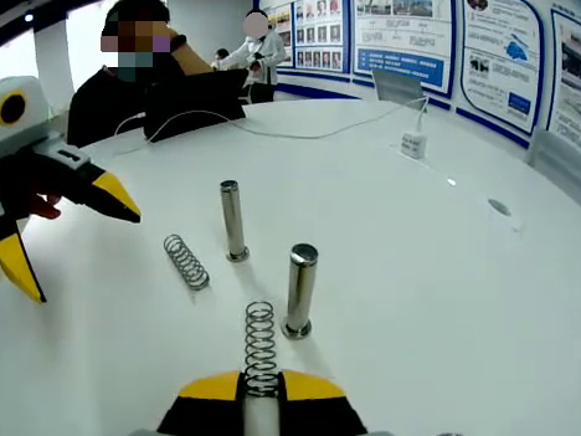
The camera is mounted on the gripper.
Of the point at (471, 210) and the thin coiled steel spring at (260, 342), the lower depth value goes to the thin coiled steel spring at (260, 342).
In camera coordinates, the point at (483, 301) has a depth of 153 mm.
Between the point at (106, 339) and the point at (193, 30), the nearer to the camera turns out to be the point at (106, 339).
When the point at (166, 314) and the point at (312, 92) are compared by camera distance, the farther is the point at (312, 92).
